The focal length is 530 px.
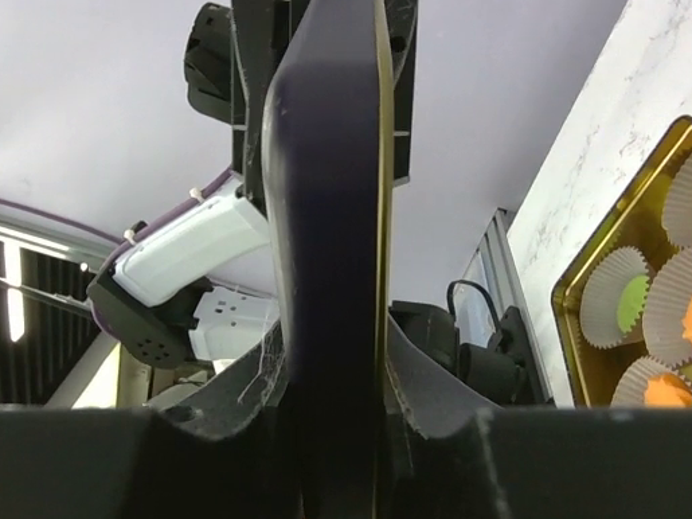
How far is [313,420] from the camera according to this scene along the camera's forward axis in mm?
86

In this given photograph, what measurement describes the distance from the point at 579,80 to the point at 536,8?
0.358 ft

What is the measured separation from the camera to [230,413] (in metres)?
0.080

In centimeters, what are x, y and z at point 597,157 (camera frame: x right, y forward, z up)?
(25.2, 52.0, 10.2)

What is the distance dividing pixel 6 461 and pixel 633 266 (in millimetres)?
393

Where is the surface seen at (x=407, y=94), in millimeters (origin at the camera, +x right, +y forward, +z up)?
(30, 250, 80)

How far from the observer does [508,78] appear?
67.6 centimetres

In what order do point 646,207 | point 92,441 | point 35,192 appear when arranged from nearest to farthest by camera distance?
point 92,441
point 646,207
point 35,192

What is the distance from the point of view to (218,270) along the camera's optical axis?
0.892m

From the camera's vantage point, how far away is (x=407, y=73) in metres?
0.248

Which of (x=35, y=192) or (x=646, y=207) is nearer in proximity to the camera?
(x=646, y=207)

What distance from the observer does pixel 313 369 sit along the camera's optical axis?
82 mm

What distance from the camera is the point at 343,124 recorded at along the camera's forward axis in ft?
0.215

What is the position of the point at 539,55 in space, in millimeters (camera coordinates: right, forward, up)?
(247, 655, 259)

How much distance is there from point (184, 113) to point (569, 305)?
23.05 inches

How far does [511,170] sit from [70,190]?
0.697 meters

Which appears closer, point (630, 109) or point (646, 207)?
point (646, 207)

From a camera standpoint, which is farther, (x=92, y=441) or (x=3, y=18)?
(x=3, y=18)

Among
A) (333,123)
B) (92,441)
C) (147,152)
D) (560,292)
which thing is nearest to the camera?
(92,441)

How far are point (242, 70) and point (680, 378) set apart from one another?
0.929 feet

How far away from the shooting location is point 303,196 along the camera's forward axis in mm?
67

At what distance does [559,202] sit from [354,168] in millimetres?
568

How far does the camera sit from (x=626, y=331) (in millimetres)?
348
